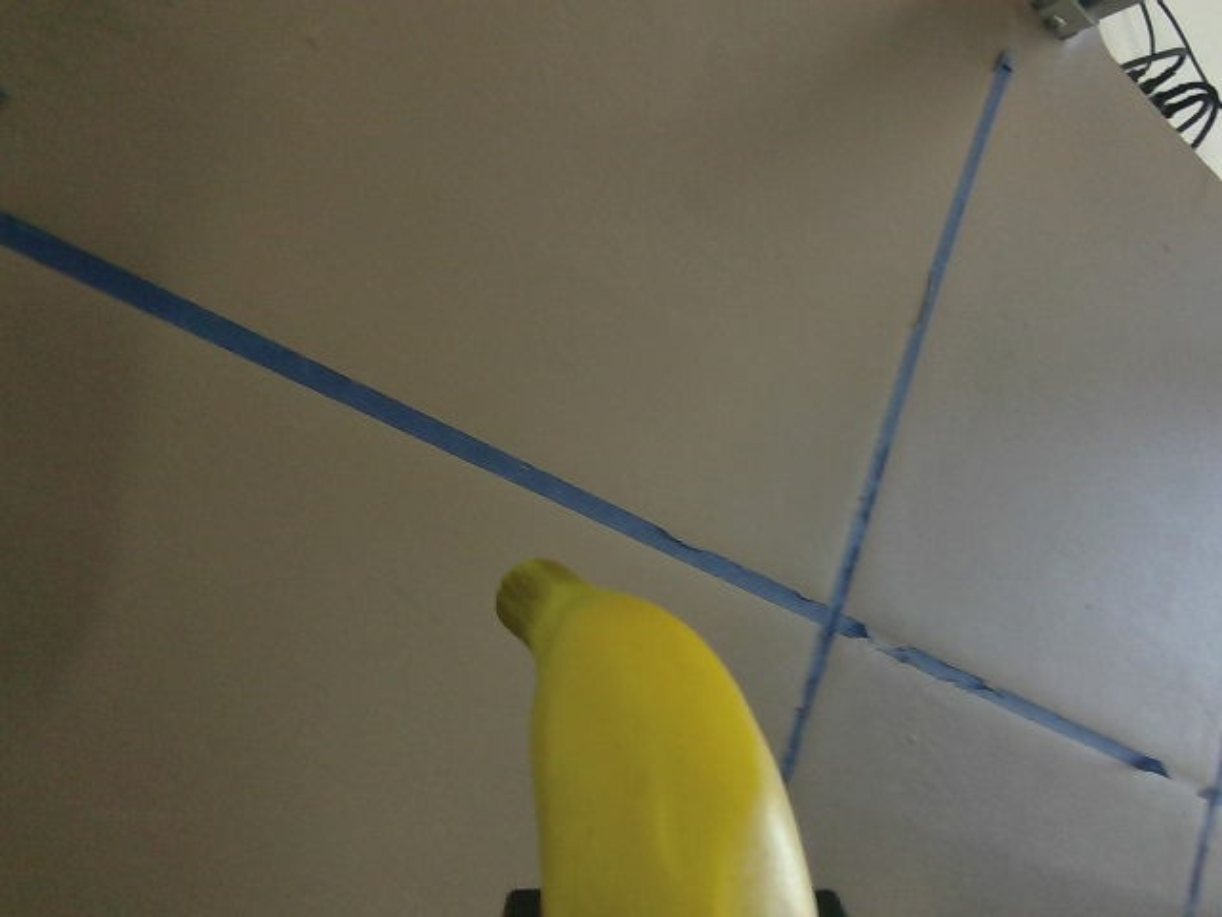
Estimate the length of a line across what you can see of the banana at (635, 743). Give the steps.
Real size ≈ 3.6 cm
Opposite edges: (533, 760), (756, 725)
Size in pixels = sqrt((756 - 533)^2 + (760 - 725)^2) = 226 px
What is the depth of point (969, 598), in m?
0.502
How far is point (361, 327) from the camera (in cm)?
33.6
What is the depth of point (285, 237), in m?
0.322
